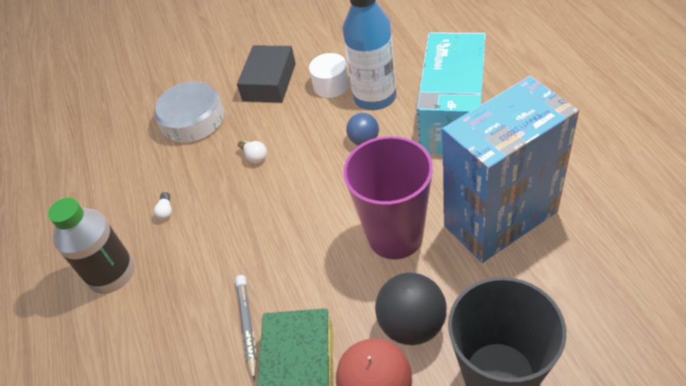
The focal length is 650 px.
which farther the cup near [390, 181] vs the can near [189, 112]: the can
distance camera to the cylinder near [329, 75]: 819 millimetres
the cup near [390, 181] to the can near [189, 112] straight line: 292 millimetres
the ball near [362, 128] depth: 754 millimetres
farther target (pixel [636, 263], pixel [301, 142]): pixel [301, 142]
